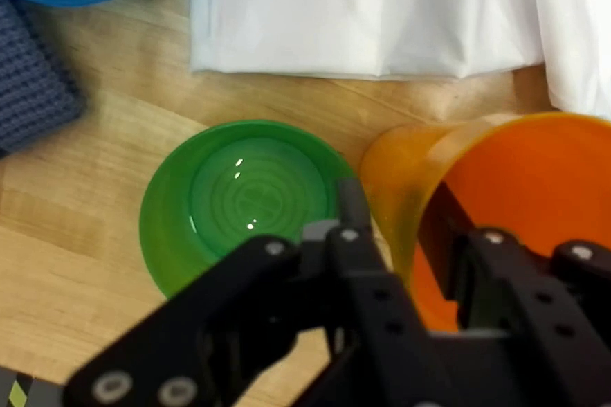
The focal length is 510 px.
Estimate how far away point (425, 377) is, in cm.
7.3
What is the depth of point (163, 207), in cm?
27.4
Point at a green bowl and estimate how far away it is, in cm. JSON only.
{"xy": [243, 185], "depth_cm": 30.3}
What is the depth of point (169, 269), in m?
0.28
